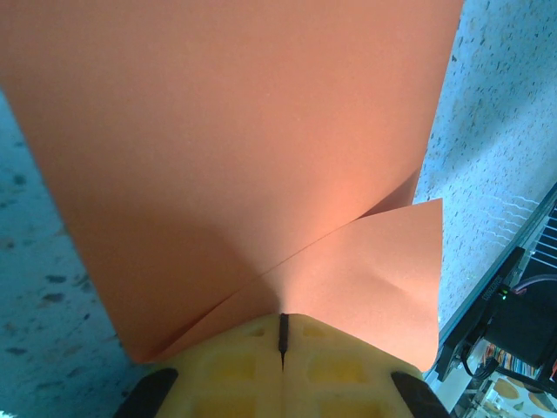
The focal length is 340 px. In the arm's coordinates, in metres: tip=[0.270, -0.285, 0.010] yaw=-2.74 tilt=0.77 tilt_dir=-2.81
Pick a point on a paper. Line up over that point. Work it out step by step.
Paper: at (210, 138)
Where the gripper would land: (276, 327)
Offset right in the picture ≈ -0.016 m
Offset up in the picture ≈ 0.058 m
Picture right, in the arm's axes = (cos(yaw), sin(yaw)) = (cos(-2.74), sin(-2.74)) = (-0.920, -0.391)
Picture up, in the arm's axes = (-sin(yaw), cos(yaw)) = (0.391, -0.920)
Move = offset right × picture right + offset up × picture up = -0.016 × (-0.920, -0.391) + 0.058 × (0.391, -0.920) = (0.037, -0.047) m
Goal = tip + move = (0.270, -0.285) + (0.037, -0.047) = (0.307, -0.332) m
Distance to move = √(0.037² + (-0.047)²) = 0.060 m
Lined up already (within 0.02 m)? 0.060 ≥ 0.02, so no
